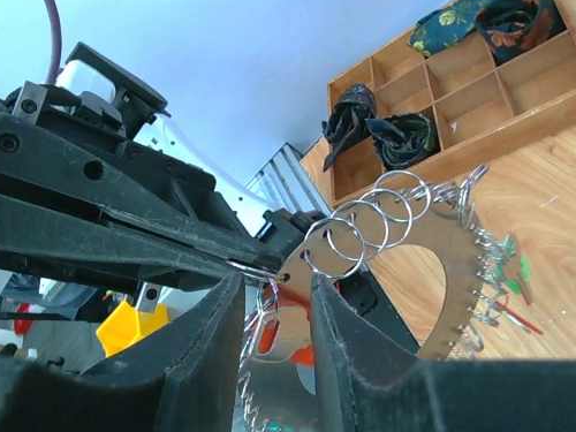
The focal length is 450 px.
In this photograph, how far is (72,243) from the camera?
6.76 inches

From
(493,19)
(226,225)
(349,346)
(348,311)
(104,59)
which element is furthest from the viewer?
(493,19)

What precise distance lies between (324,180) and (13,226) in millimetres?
614

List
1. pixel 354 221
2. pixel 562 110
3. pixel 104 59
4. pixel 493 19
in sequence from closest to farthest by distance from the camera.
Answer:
pixel 354 221 → pixel 562 110 → pixel 104 59 → pixel 493 19

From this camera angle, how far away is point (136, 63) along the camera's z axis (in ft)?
2.320

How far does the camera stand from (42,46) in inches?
25.96

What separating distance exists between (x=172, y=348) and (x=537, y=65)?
59.1 centimetres

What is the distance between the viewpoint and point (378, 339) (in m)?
0.090

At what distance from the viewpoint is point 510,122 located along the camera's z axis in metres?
0.498

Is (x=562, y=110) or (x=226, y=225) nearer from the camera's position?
(x=226, y=225)

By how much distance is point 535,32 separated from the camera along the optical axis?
0.502 m

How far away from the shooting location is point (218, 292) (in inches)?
4.90

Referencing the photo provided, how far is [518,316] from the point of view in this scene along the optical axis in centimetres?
44.8

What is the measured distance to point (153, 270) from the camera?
0.205 m

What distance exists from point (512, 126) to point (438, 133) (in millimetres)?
88

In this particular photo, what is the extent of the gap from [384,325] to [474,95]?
0.317 metres

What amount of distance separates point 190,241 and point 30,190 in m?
0.065

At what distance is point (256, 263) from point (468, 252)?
0.085m

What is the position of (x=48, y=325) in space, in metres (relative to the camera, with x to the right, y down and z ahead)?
(-1.944, 0.892, 3.634)

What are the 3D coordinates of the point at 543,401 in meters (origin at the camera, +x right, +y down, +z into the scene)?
(0.018, 0.013, 0.031)

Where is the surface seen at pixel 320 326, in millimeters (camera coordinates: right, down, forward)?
(7, 25, 101)

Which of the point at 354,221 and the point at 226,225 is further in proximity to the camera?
the point at 226,225

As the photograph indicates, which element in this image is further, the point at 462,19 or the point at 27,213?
the point at 462,19
